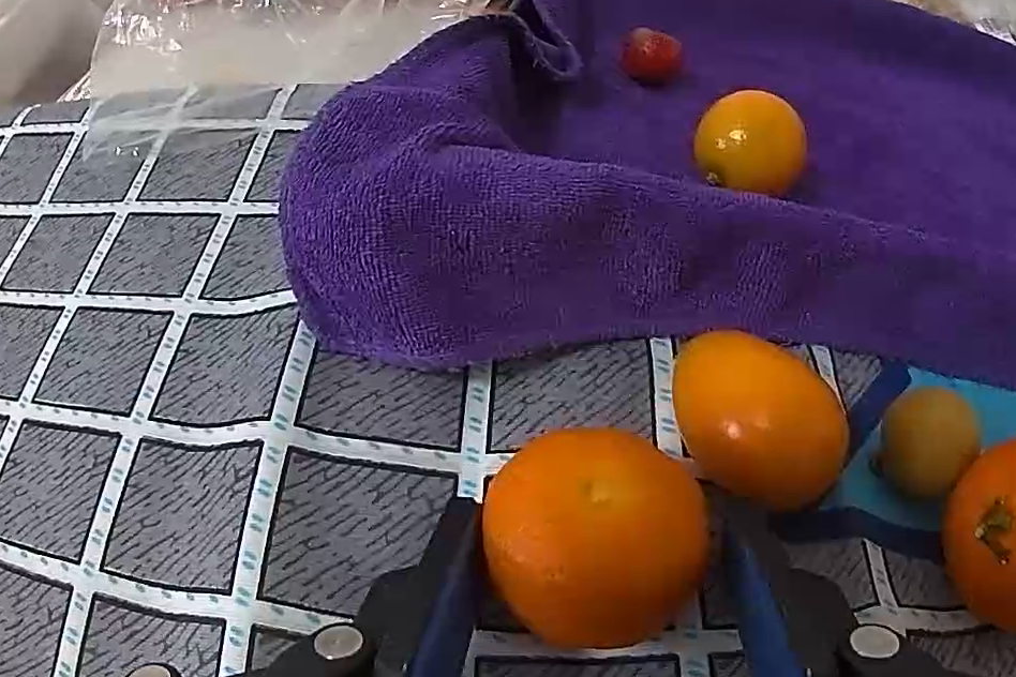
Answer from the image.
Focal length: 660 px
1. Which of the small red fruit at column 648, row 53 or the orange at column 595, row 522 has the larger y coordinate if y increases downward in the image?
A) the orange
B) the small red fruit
A
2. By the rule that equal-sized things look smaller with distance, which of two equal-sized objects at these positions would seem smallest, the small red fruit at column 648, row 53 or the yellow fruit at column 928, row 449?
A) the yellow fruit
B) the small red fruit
B
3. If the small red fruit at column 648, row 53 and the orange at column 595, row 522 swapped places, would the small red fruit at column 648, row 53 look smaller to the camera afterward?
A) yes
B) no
B
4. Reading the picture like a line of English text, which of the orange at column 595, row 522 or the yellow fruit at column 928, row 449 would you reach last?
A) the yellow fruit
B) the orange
A
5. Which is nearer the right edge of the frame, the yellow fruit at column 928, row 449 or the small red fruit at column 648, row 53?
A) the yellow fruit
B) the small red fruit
A
